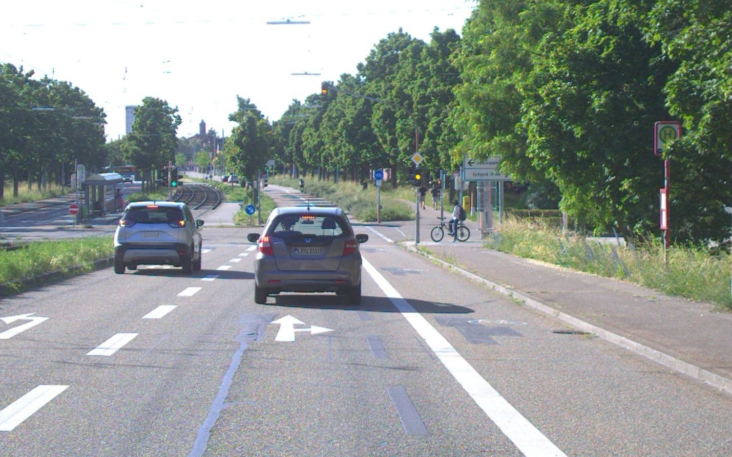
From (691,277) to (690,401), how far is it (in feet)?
51.2

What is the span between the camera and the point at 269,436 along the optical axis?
11.3 m

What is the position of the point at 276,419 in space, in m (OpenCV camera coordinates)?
(-0.63, 1.33, 12.27)

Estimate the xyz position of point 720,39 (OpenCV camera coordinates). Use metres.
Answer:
(6.00, -3.19, 29.75)

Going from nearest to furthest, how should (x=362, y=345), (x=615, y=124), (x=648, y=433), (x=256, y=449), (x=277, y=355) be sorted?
(x=256, y=449), (x=648, y=433), (x=277, y=355), (x=362, y=345), (x=615, y=124)

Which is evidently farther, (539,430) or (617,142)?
(617,142)

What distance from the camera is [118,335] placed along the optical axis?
19477mm

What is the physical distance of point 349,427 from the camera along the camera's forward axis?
11880 mm

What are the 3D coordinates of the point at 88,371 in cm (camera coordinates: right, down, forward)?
(-245, 126, 1553)

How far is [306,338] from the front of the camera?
65.2 feet

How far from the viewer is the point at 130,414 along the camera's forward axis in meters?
12.4

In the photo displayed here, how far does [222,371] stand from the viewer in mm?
15719

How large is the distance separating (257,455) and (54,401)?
3185 millimetres

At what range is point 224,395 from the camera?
542 inches

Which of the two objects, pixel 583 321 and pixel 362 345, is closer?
pixel 362 345

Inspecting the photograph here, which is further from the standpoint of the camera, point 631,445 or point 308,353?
point 308,353

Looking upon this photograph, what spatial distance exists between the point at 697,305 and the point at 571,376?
10.7 meters

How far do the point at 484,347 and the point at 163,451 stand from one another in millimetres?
8601

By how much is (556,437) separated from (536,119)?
3019 cm

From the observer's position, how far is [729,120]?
2786 centimetres

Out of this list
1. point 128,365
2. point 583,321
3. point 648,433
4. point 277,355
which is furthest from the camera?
point 583,321

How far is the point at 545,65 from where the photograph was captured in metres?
43.9

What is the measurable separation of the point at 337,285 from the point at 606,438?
15.0 m
